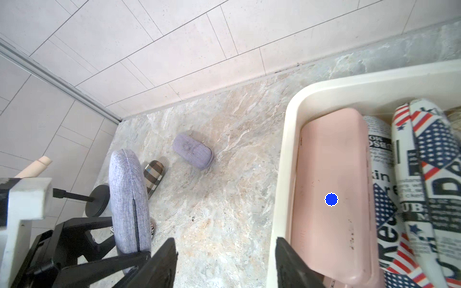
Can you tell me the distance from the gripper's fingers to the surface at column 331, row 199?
The gap is 12.6 centimetres.

